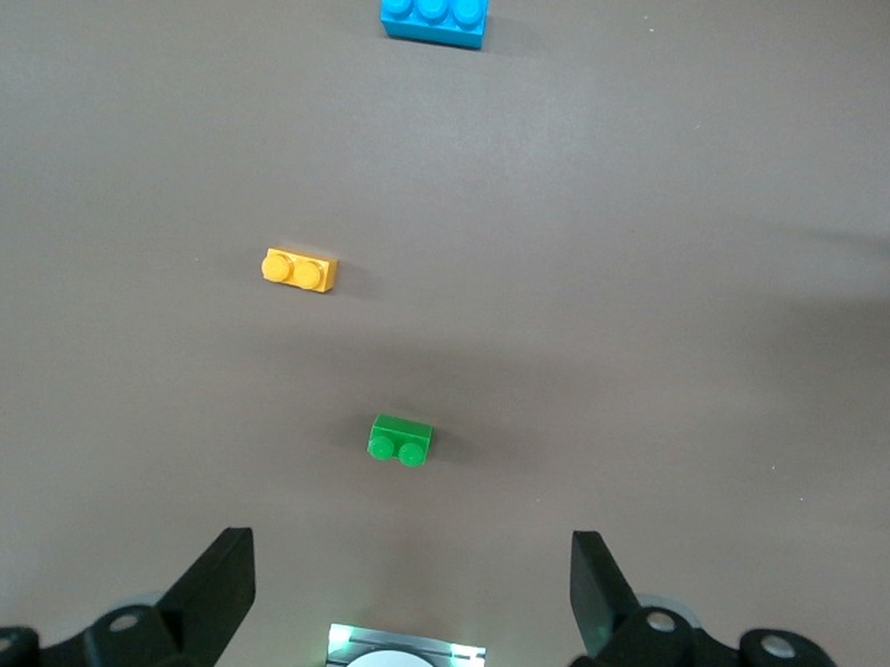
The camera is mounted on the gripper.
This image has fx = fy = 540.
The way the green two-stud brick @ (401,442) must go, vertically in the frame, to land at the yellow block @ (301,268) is up.
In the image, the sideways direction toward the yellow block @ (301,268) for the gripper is left.
